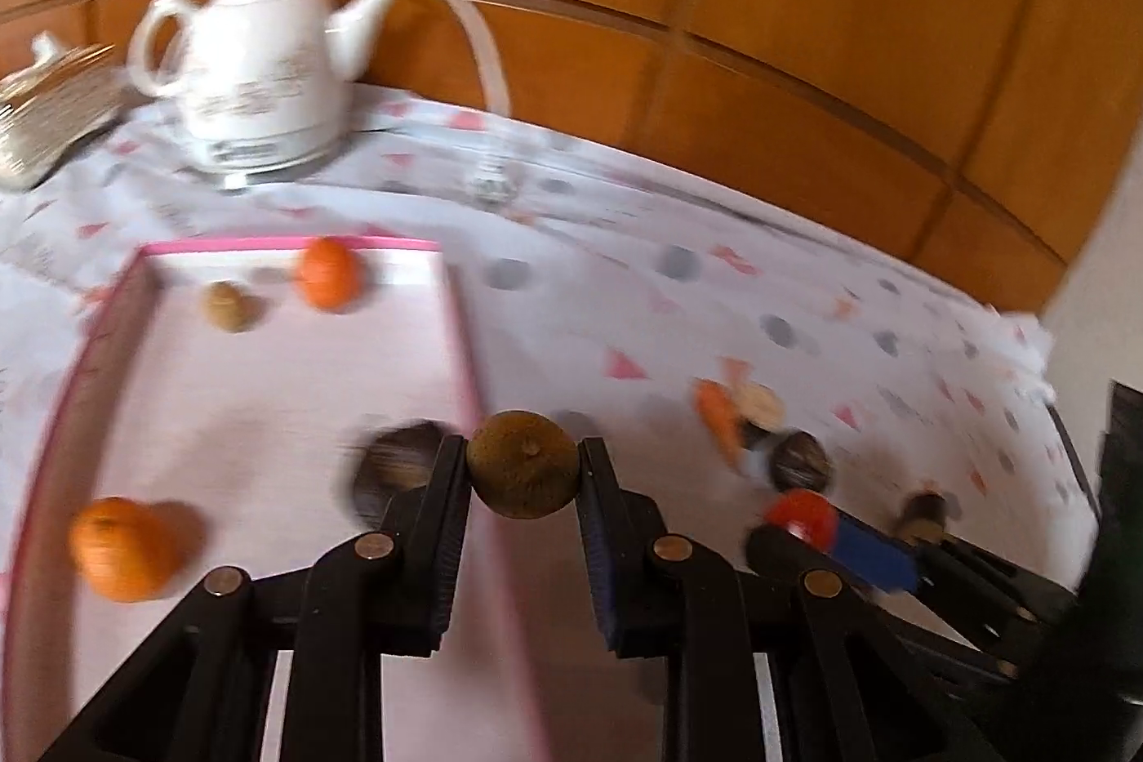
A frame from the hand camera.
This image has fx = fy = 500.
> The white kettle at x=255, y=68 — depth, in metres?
About 0.292 metres.
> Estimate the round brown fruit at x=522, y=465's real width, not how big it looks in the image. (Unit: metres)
About 0.024 metres.
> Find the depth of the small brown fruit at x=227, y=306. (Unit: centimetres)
About 22.1 centimetres.
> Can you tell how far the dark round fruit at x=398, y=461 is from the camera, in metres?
About 0.172 metres.
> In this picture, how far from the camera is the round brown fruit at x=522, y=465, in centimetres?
About 10.4 centimetres.
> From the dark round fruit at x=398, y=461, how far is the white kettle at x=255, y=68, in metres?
About 0.298 metres.
